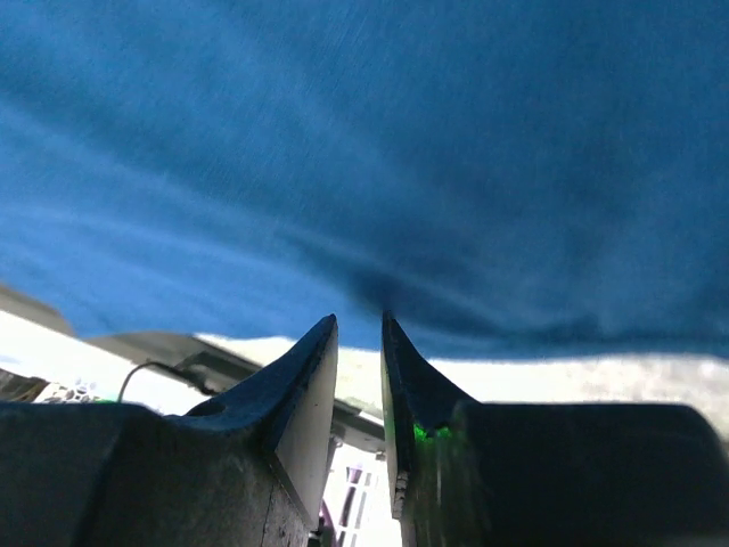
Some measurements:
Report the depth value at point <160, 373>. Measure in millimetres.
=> 345 millimetres.
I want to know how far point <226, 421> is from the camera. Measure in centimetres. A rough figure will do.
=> 7 centimetres.
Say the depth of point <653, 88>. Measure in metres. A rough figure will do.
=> 0.08 metres.
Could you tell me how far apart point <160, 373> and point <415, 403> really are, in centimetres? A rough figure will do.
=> 32 centimetres.
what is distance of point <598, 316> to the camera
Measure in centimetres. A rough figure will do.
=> 14 centimetres.
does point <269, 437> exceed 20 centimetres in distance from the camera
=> No.
